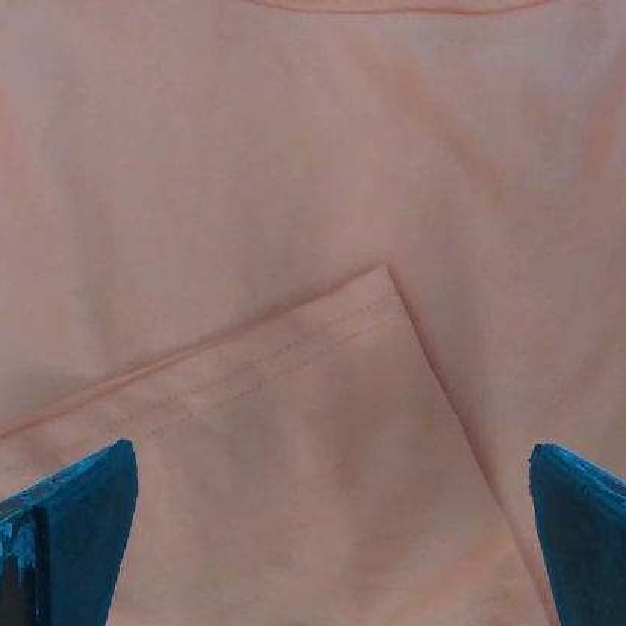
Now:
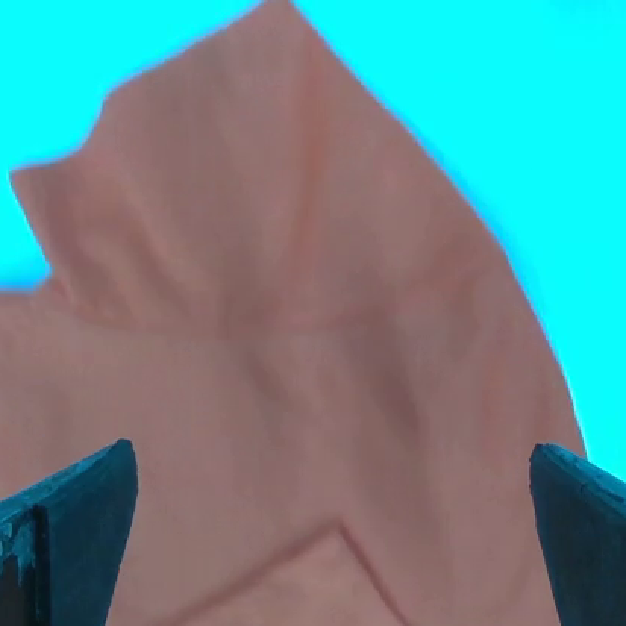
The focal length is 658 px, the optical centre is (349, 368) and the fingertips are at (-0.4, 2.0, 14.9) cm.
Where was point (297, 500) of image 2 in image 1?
[341, 231]
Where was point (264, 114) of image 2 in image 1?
out of view
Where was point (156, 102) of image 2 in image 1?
out of view
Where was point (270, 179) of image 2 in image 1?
out of view
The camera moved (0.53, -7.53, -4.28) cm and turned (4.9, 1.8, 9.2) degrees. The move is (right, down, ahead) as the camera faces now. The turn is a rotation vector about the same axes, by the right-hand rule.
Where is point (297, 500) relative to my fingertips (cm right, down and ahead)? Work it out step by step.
In image 1: (341, 231)
Lens distortion: small
Without the rotation = (341, 231) rotated by (-4.9, -1.8, -9.2) degrees = (304, 293)
Parallax in y = 293 - 500 = -207 px
Pixels from centre = 293 - 368 = -75 px
Depth = (focal length · move down - pixels from centre · move ahead) / parallax = (658 · (-7.53) - (-75) · (-4.28)) / (-207) = (-4954.74 - 321) / (-207) = -5275.74 / (-207) = 25.5 cm
Right of the camera = (x - centre x) · depth / focal length = (297 - 349) · 25.5 / 658 = -2.0 cm
Down from the camera = (y - centre y) · depth / focal length = (500 - 368) · 25.5 / 658 = 5.1 cm
Offset = (right, down, depth) - fingertips = (-2.0, 5.1, 25.5) - (-0.4, 2.0, 14.9) = (-1.6, 3.1, 10.6) cm
Between the fingers? no
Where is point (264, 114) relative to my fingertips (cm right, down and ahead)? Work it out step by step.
In image 1: out of view, so can't triangulate
Estimated depth ≈ 25.4 cm
Right of the camera = (x - centre x) · depth / focal length = (264 - 349) · 25.4 / 658 = -3.3 cm
Down from the camera = (y - centre y) · depth / focal length = (114 - 368) · 25.4 / 658 = -9.8 cm
Offset = (right, down, depth) - fingertips = (-3.3, -9.8, 25.4) - (-0.4, 2.0, 14.9) = (-2.9, -11.8, 10.5) cm
Between the fingers? no
